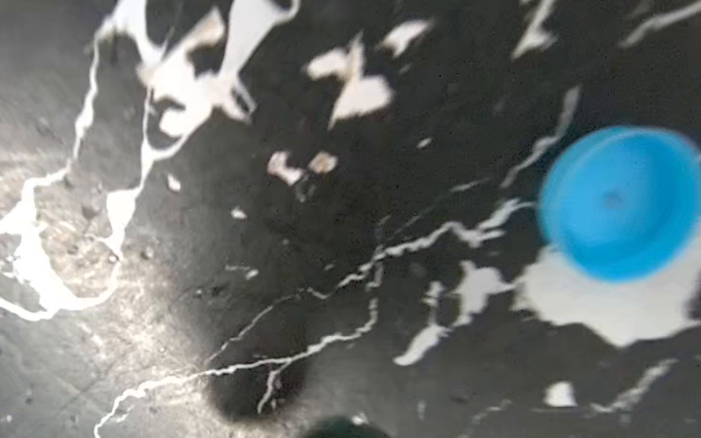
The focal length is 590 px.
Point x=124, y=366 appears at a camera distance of 118 millimeters.
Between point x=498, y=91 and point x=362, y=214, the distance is 32 millimeters.
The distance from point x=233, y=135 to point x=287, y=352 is 44 millimeters.
